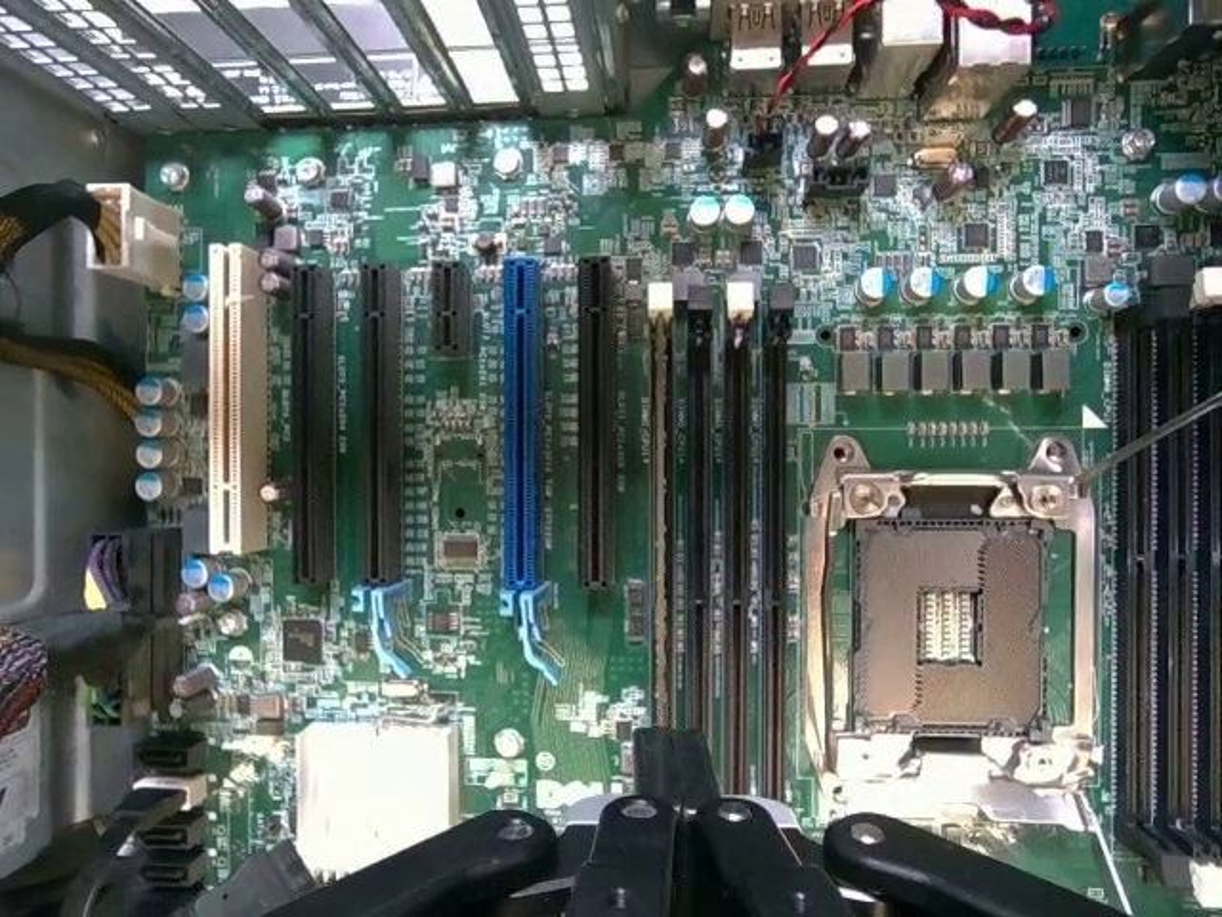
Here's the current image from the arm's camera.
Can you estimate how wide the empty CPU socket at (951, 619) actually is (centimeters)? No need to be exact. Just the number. 5
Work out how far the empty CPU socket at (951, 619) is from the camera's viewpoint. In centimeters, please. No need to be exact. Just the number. 20
